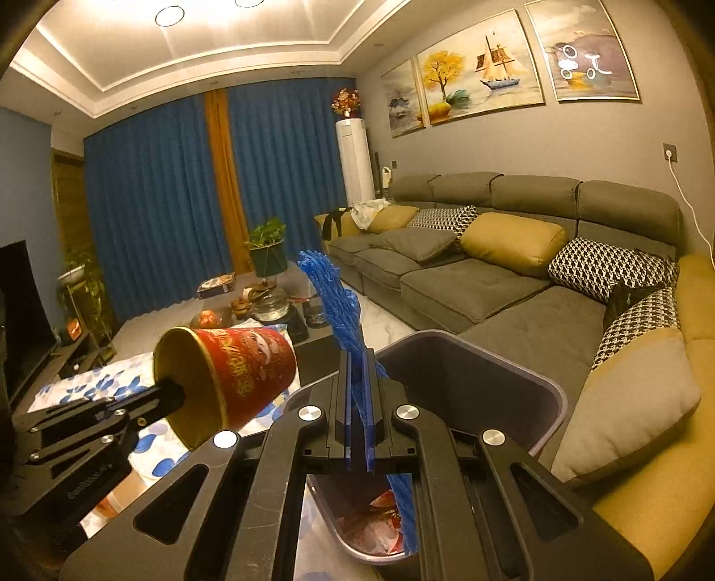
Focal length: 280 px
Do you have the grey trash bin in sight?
yep

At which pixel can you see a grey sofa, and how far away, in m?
492,277, 1.3 meters

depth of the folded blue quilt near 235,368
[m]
I can't find the folded blue quilt in this picture.

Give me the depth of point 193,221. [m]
~2.7 meters

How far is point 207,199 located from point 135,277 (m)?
~1.3 meters

